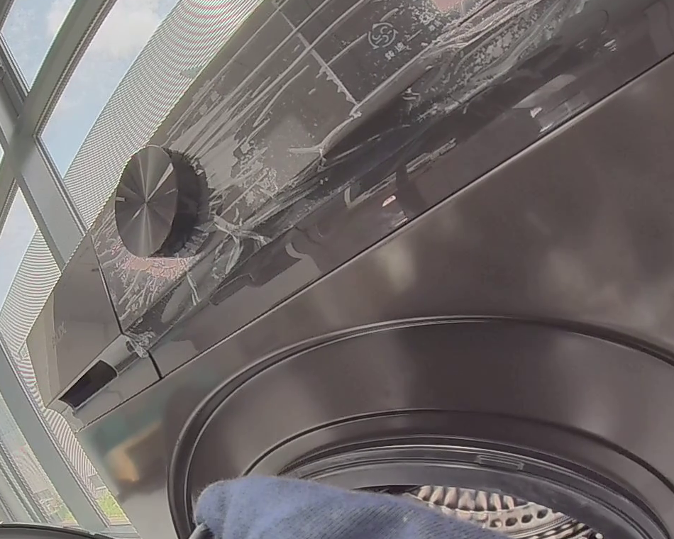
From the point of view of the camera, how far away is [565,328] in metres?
0.138

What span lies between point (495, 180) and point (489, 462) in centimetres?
12.1

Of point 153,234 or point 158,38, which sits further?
point 158,38

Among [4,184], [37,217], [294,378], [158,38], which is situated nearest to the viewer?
[294,378]

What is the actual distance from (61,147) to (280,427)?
5.565ft

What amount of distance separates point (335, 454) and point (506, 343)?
0.353ft

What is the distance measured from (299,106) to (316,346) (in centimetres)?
10.8

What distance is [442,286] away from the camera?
0.488 feet

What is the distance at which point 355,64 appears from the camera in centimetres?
13.7

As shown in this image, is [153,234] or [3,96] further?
[3,96]

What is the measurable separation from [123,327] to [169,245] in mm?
80

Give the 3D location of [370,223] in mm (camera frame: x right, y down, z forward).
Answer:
(14, -18, 152)

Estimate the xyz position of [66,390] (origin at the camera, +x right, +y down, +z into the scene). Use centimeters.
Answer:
(-24.0, 10.6, 25.8)

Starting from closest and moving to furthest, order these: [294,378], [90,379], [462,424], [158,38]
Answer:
1. [462,424]
2. [294,378]
3. [90,379]
4. [158,38]

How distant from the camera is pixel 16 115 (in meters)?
1.265

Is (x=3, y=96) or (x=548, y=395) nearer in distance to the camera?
(x=548, y=395)

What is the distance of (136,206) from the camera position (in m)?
0.178

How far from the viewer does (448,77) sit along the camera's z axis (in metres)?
0.127

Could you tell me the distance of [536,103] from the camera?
0.124 metres

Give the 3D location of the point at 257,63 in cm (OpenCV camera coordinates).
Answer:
(-3.1, -9.4, 15.6)

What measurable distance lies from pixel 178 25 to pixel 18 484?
3662mm

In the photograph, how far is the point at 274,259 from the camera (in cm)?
16.8

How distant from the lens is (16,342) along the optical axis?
1.741 meters
